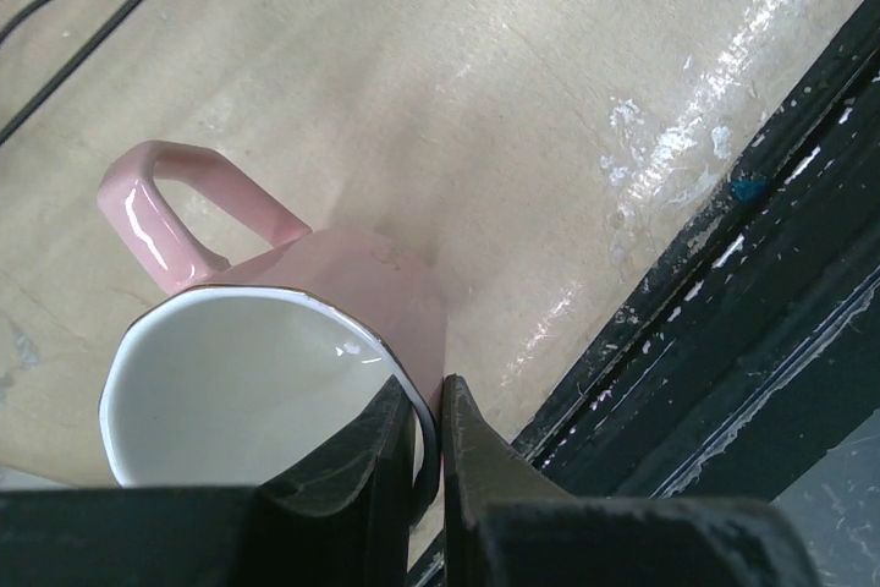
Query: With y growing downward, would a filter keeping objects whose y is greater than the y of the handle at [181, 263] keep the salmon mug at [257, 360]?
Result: Yes
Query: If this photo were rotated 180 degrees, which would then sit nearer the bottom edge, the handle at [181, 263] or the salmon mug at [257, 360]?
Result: The handle
